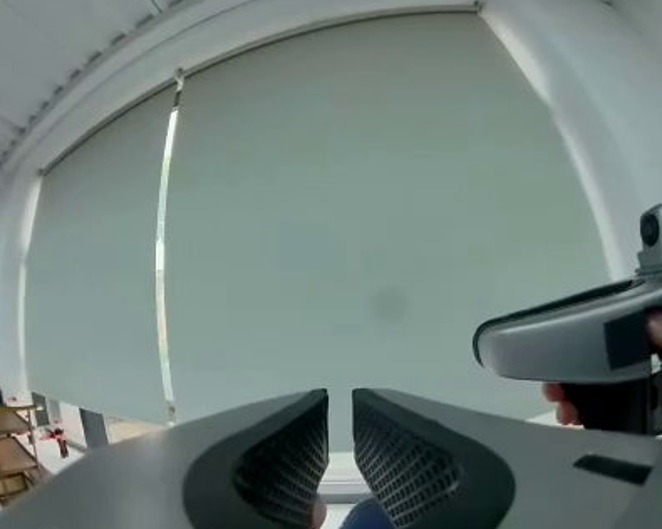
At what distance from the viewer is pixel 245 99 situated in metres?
1.049

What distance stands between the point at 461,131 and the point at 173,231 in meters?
1.232

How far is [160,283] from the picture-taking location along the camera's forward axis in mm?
944

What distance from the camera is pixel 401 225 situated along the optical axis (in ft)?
2.654

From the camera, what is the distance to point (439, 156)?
2.720 feet

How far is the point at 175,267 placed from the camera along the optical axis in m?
0.943

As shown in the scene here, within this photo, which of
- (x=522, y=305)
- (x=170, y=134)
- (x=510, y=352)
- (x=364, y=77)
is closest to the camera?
(x=510, y=352)

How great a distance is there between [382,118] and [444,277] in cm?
65.0

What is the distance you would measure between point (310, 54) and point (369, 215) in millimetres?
928

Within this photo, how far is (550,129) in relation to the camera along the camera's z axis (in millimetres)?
768

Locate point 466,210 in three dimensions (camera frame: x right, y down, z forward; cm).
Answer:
(45.6, -18.5, 77.9)

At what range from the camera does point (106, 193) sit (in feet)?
3.723

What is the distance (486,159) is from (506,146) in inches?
4.65

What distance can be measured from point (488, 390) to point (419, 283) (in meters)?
0.411

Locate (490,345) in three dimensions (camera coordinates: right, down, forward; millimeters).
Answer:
(77, 40, 107)

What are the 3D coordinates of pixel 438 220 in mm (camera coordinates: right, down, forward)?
(354, -148, 790)

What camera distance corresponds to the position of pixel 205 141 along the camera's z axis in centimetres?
104.2

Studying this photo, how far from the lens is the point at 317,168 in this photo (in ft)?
2.966

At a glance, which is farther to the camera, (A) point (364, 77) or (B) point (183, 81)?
(B) point (183, 81)

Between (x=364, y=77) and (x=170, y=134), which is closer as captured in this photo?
(x=364, y=77)

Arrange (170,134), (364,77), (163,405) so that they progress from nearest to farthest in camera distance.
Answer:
(163,405), (364,77), (170,134)

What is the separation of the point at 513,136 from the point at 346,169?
67.9cm
